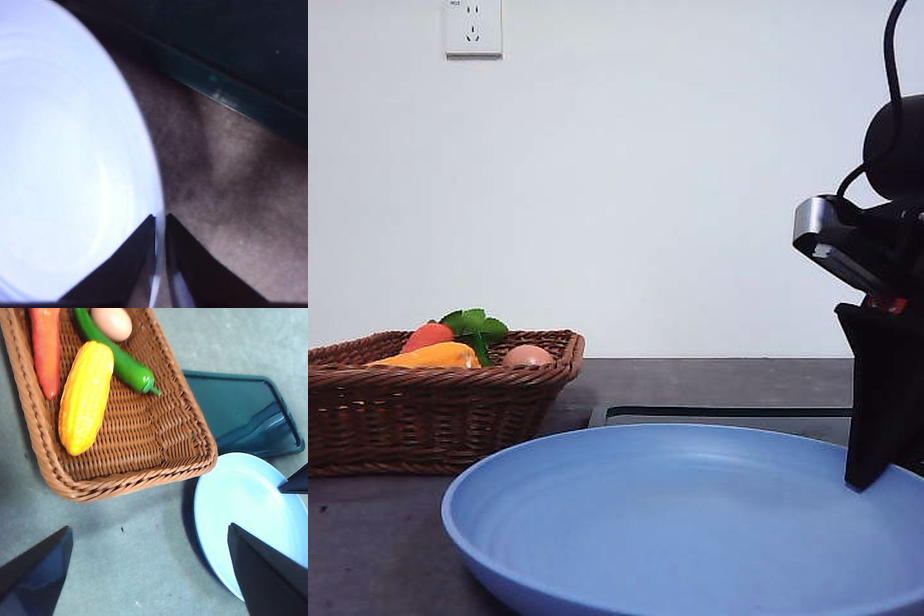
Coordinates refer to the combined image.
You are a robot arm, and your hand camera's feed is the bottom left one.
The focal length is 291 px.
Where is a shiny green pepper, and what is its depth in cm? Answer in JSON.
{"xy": [120, 360], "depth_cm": 36.9}
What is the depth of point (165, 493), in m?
0.359
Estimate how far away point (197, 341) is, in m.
0.531
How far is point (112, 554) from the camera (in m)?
0.299
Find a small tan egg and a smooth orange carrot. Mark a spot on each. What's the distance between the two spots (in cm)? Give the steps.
Small tan egg: at (111, 322), depth: about 38.6 cm
Smooth orange carrot: at (45, 347), depth: about 31.6 cm
Offset in the image plane: about 8.5 cm
Depth offset = 38.6 - 31.6 = 7.0 cm
Total distance = sqrt(offset in the image plane^2 + depth offset^2) = sqrt(8.5^2 + 7.0^2) = 11.0 cm
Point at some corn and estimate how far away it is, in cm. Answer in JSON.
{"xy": [86, 396], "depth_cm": 30.1}
